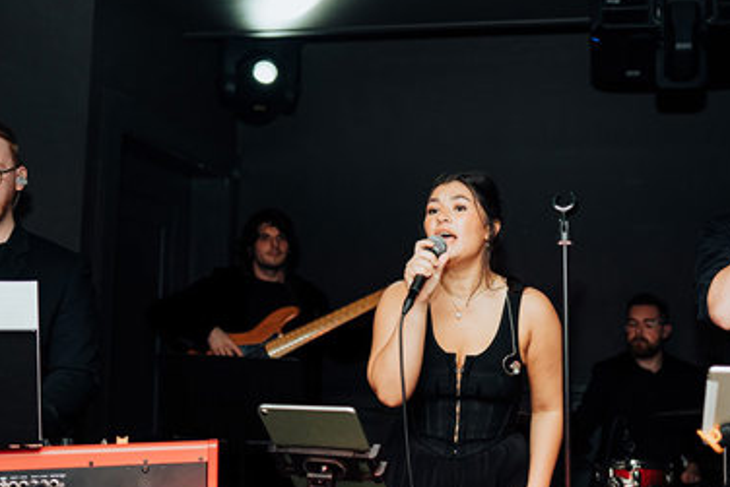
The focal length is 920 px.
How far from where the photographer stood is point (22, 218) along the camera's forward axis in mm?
4341

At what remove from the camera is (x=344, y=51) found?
6085 millimetres

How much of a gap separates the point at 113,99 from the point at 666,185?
3.19 metres

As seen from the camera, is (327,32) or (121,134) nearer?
(121,134)

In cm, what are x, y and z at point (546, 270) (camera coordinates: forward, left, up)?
(558, -112, -17)

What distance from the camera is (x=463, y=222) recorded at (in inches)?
109

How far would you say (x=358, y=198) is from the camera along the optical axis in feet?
19.5

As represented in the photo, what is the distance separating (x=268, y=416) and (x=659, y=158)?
3.62 m

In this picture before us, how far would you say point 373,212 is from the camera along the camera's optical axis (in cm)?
589

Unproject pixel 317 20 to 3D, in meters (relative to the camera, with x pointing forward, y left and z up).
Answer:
(5.49, 0.27, 1.30)

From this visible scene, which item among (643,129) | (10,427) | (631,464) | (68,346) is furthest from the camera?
(643,129)

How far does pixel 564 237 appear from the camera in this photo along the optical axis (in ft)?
7.82

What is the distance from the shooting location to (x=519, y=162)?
5.72m

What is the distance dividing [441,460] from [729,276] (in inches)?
37.8

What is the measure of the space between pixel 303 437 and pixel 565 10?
11.0ft

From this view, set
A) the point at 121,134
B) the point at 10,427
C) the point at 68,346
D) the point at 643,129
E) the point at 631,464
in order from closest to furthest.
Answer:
the point at 10,427 → the point at 68,346 → the point at 631,464 → the point at 121,134 → the point at 643,129

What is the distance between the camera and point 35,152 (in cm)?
439

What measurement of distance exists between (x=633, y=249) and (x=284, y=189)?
88.7 inches

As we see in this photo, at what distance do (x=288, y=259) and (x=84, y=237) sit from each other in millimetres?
1202

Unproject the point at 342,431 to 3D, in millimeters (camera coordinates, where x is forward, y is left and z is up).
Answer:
(2711, 61, -550)

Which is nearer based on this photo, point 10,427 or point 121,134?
point 10,427

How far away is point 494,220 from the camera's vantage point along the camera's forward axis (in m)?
2.94
